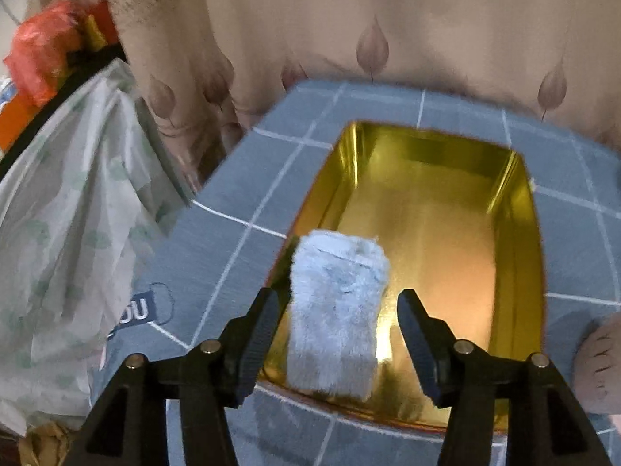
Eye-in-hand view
Any idea how wide the blue fluffy pouch at (x=337, y=313) is? Measure in mm. A rough figure will do. Answer in JSON.
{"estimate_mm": 55}
Checking: how far is the leaf-print curtain at (x=386, y=26) from my camera right now? Measure in mm. A rough figure will do. Answer in JSON.
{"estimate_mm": 298}
